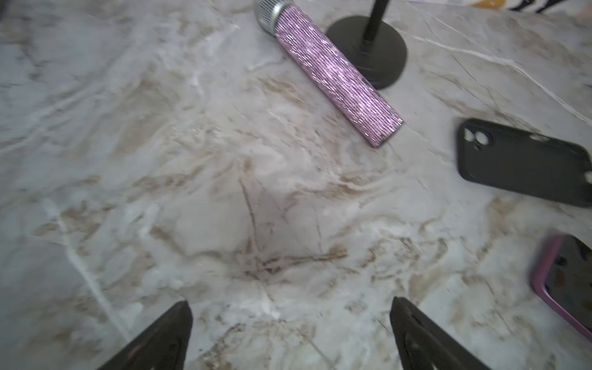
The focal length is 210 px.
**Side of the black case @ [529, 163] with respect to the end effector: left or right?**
right

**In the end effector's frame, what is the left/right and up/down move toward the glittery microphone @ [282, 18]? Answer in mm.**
left: 7mm; up: 150mm

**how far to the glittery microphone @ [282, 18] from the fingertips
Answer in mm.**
284mm

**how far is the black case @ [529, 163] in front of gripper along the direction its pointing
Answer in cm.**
16.4cm

